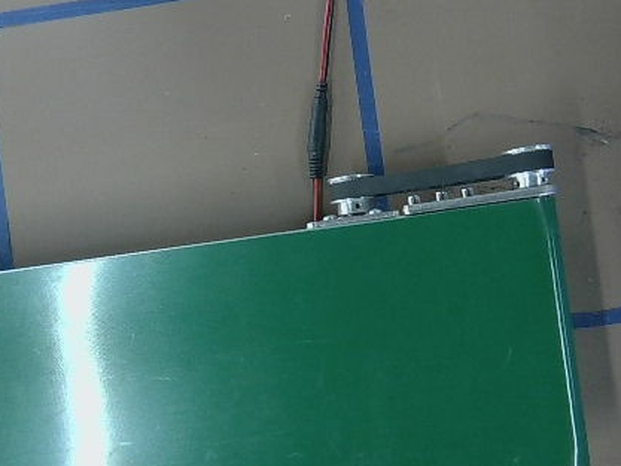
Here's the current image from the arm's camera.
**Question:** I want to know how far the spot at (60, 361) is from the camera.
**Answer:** Its depth is about 0.386 m.

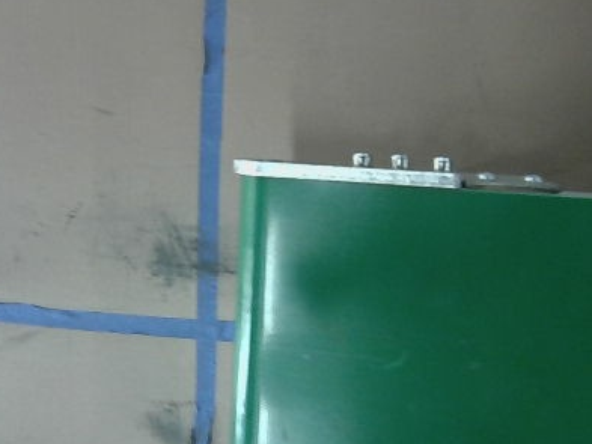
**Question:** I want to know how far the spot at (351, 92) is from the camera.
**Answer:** Its depth is about 0.317 m.

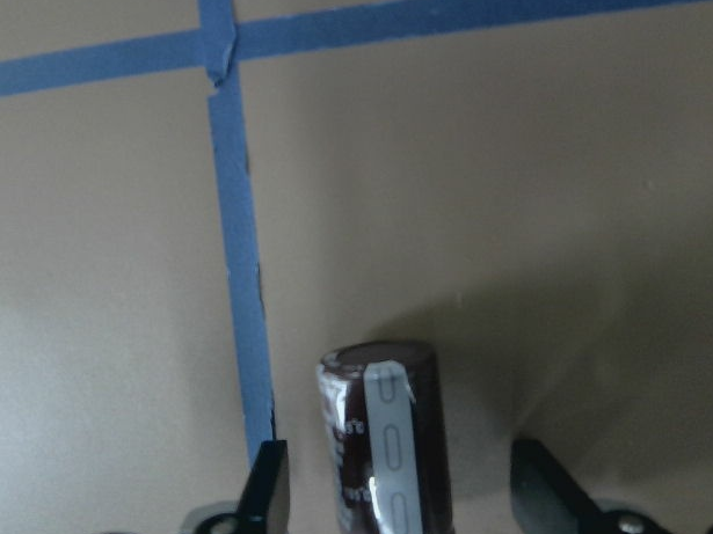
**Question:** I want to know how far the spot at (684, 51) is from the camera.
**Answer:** Its depth is about 0.127 m.

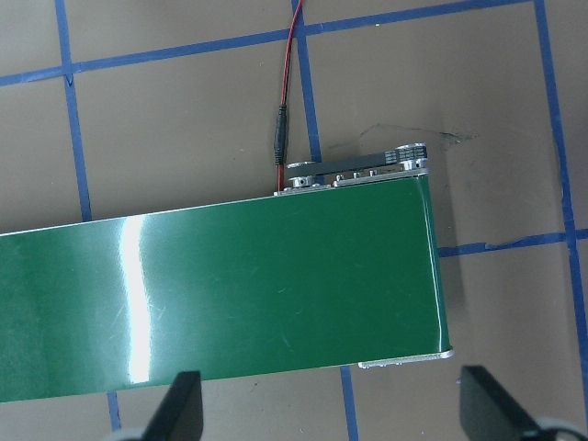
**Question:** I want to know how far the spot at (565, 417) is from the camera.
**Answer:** Its depth is about 0.425 m.

